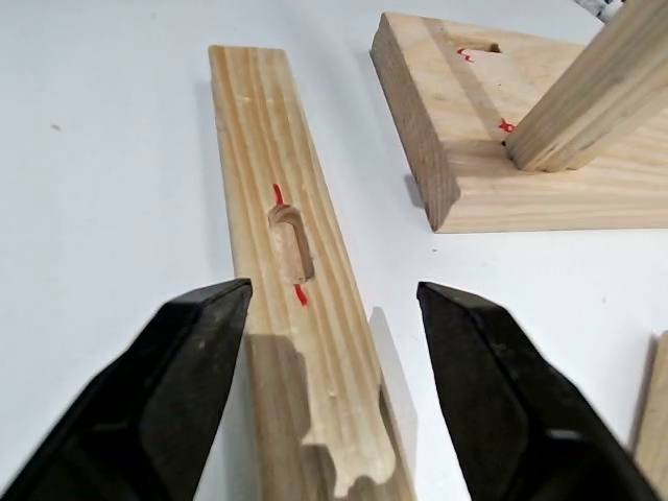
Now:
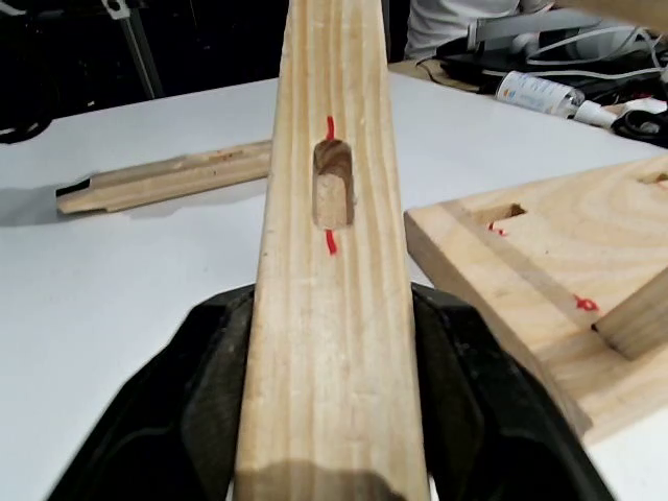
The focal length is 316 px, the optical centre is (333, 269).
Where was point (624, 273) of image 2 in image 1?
hidden
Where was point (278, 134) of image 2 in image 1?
moved
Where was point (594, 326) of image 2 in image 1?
[504, 141]
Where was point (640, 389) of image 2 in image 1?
[513, 187]
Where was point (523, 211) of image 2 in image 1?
[498, 50]
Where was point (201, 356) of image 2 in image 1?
on the gripper
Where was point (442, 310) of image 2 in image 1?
on the gripper
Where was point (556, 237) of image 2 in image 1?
[515, 78]
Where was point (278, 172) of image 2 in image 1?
moved
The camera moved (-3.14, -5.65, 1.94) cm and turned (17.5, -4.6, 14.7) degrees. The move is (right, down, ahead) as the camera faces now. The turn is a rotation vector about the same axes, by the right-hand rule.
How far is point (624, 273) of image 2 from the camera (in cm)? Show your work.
Same point in image 1: hidden, so can't triangulate
Estimated depth ≈ 15.6 cm
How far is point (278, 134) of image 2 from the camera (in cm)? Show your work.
Same point in image 1: it moved, so can't triangulate
Estimated depth ≈ 10.2 cm
